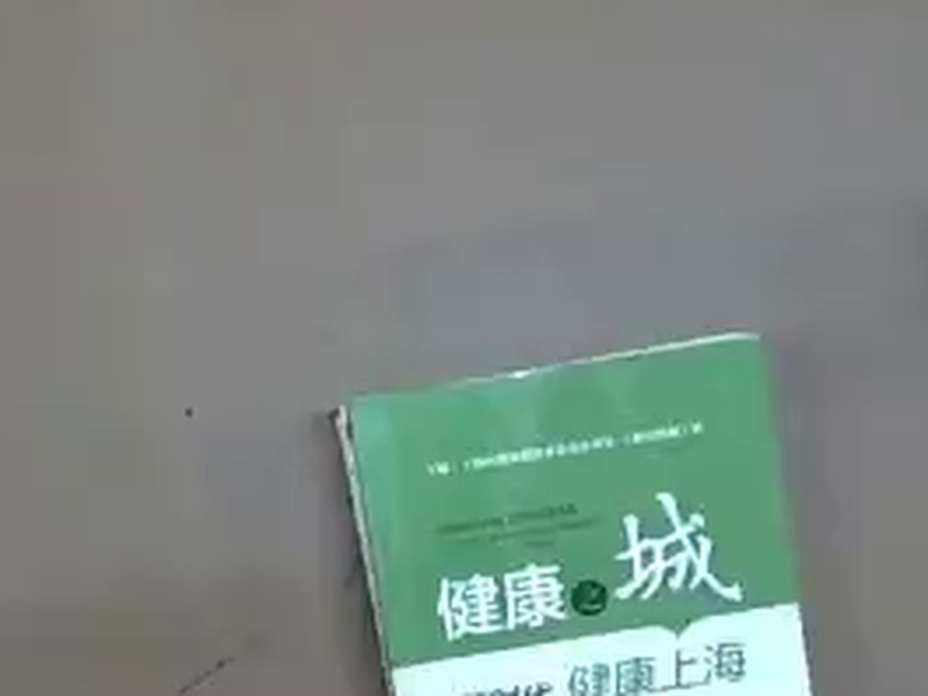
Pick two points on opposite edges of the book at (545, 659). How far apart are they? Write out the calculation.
True size ≈ 17.2 cm
Opposite edges: (391, 685), (799, 617)
Size in the image = √((799 − 391)² + (685 − 617)²) = 414 px
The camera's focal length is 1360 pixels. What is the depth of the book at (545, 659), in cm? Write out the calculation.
Distance from the camera = focal length × true size ÷ size in the image = 1360 × 17.2 ÷ 414 = 56.5 cm
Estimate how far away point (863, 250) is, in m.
0.606
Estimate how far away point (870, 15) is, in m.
0.604
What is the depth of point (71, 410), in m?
0.594
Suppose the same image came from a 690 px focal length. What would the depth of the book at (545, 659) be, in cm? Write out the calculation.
Distance from the camera = focal length × true size ÷ size in the image = 690 × 17.2 ÷ 414 = 28.7 cm
